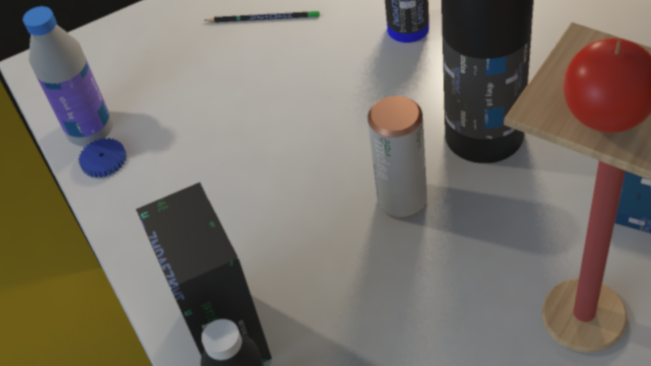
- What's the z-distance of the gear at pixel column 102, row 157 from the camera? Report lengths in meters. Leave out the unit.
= 1.073
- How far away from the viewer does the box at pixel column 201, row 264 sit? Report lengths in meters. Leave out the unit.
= 0.766
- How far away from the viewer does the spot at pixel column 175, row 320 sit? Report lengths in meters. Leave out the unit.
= 0.936
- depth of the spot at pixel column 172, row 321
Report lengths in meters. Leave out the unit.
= 0.935
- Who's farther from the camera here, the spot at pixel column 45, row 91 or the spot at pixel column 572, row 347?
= spot at pixel column 45, row 91
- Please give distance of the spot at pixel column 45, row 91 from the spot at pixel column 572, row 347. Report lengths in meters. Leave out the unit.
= 0.616
